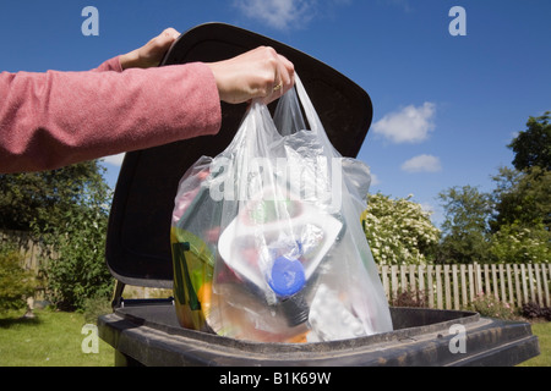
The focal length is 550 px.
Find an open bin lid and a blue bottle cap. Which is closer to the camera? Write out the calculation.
Open bin lid: pixel (174, 160), depth ≈ 97.9 cm
Blue bottle cap: pixel (287, 276), depth ≈ 64.1 cm
Depths: 64.1 < 97.9
Closer: blue bottle cap
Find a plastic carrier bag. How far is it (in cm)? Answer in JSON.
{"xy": [277, 236], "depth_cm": 67.8}
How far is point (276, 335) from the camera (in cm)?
64.9
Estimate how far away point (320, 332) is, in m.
0.654
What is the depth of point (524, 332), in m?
0.744
